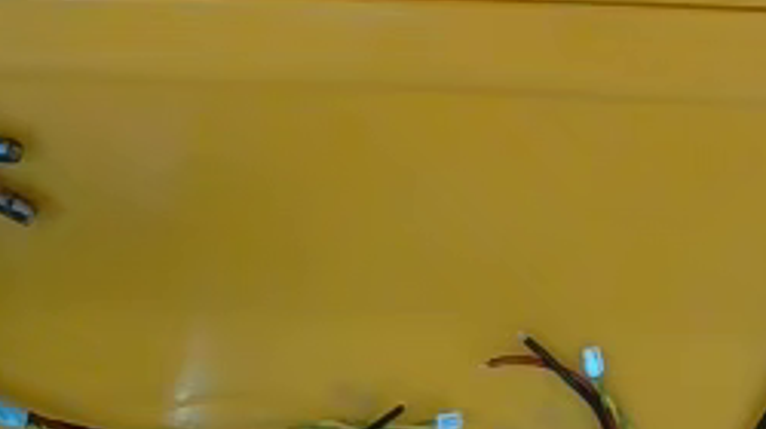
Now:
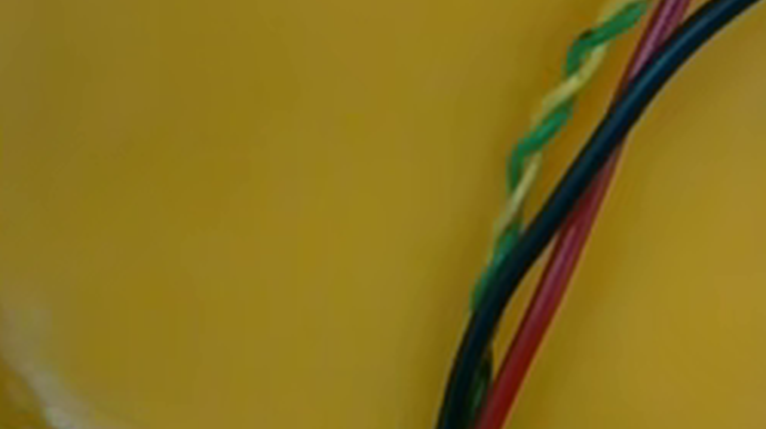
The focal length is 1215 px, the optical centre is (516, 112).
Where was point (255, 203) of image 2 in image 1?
[717, 353]
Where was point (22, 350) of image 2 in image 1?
[629, 383]
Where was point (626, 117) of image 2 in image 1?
out of view
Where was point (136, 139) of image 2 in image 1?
[687, 329]
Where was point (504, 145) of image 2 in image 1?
out of view
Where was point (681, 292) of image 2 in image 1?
out of view
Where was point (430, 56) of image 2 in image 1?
out of view
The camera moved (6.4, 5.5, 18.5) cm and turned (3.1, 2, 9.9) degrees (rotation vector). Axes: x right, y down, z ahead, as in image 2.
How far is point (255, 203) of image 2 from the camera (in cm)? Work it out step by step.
In image 1: (717, 353)
Lens distortion: small
Corrected for the turn = (717, 353) rotated by (-3.1, -2, -9.9) degrees = (720, 385)
Parallax in x = 720 - 255 = 465 px
Pixels from centre = 720 - 516 = 204 px
Depth = (focal length · move right - pixels from centre · move ahead) / parallax = (1215 · 6.4 - 204 · 18.5) / 465 = (7776 - 3774) / 465 = 4002 / 465 = 8.6 cm
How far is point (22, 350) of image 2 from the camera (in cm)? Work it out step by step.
In image 1: (629, 383)
Lens distortion: small
Corrected for the turn = (629, 383) rotated by (-3.1, -2, -9.9) degrees = (639, 431)
Parallax in x = 639 - 22 = 617 px
Pixels from centre = 639 - 516 = 123 px
Depth = (focal length · move right - pixels from centre · move ahead) / parallax = (1215 · 6.4 - 123 · 18.5) / 617 = (7776 - 2275.5) / 617 = 5500.5 / 617 = 8.9 cm
